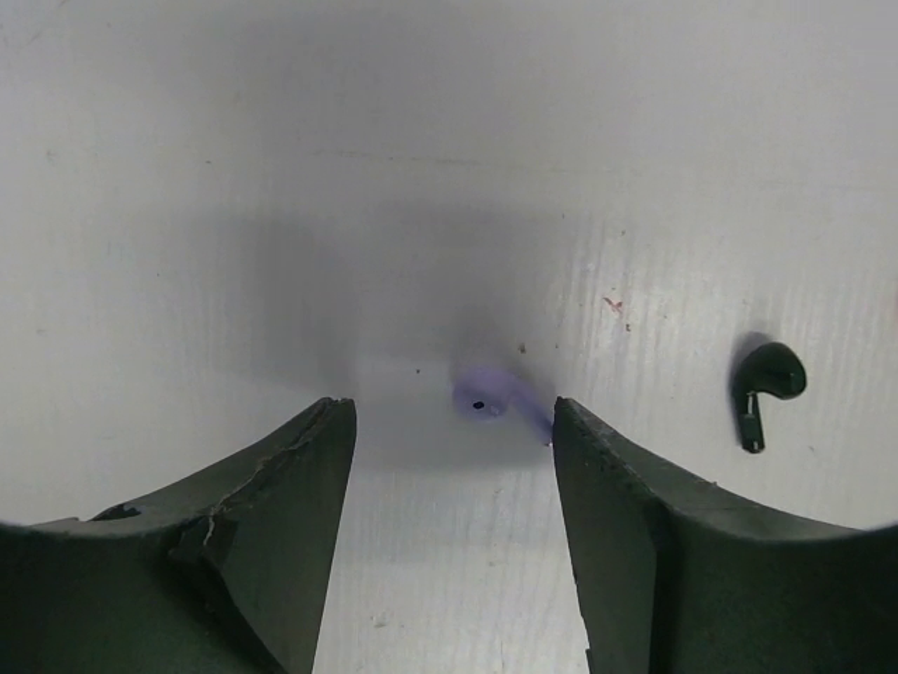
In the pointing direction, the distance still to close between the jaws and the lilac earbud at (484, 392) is 0.6 centimetres.
